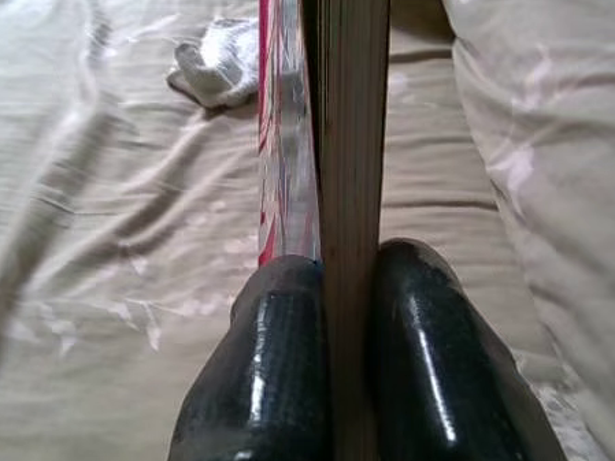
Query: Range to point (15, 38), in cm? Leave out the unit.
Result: 70.1
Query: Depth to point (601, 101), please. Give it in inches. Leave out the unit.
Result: 13.2
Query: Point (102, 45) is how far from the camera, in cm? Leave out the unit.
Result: 66.8
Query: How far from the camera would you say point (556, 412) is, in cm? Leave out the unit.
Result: 29.2
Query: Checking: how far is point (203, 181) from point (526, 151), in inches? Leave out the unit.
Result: 10.4
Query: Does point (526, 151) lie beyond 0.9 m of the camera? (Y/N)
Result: N
